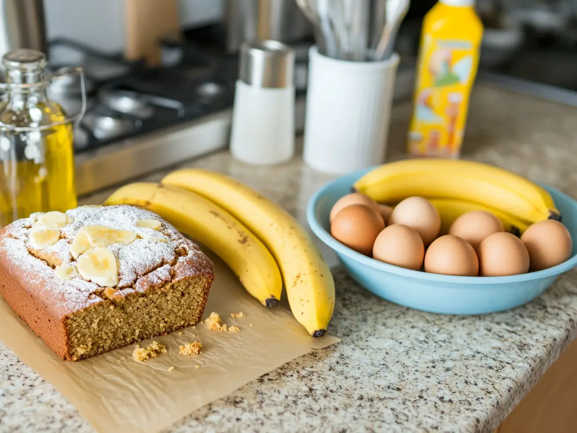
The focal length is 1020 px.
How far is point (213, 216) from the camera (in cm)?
81.2
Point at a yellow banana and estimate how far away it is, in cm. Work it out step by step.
Location: (459, 186)
Opposite edges: (360, 178), (551, 198)
Size in pixels = sqrt((551 - 360)^2 + (198 - 178)^2) = 192 px
Real size: about 16.2 cm
Distance from the camera = focal length * real size / size in pixels = 1020 * 16.2 / 192 = 86.1 cm
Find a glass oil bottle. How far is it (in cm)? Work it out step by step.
Location: (29, 140)
Opposite edges: (26, 50), (30, 213)
Size in pixels = sqrt((30 - 26)^2 + (213 - 50)^2) = 163 px
Real size: about 13.3 cm
Distance from the camera = focal length * real size / size in pixels = 1020 * 13.3 / 163 = 83.2 cm
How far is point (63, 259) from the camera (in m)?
0.722
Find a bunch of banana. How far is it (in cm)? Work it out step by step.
Location: (244, 239)
Opposite edges: (129, 185), (334, 300)
Size in pixels = sqrt((334 - 129)^2 + (300 - 185)^2) = 235 px
Real size: about 18.6 cm
Distance from the camera = focal length * real size / size in pixels = 1020 * 18.6 / 235 = 80.7 cm
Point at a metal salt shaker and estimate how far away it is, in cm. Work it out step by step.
Location: (265, 104)
Opposite edges: (261, 162), (267, 40)
Size in pixels = sqrt((267 - 261)^2 + (162 - 40)^2) = 122 px
Real size: about 11.7 cm
Distance from the camera = focal length * real size / size in pixels = 1020 * 11.7 / 122 = 97.8 cm
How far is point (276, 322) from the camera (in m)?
0.755
